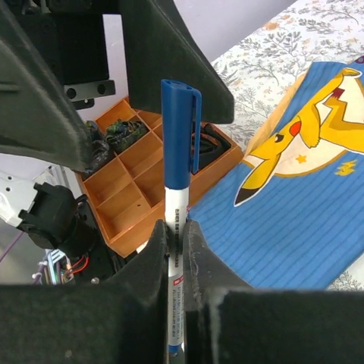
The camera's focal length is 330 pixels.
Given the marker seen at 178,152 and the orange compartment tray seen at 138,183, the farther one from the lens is the orange compartment tray.
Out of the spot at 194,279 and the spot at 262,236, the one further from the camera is the spot at 262,236.
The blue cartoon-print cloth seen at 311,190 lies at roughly 0.46 m from the camera.
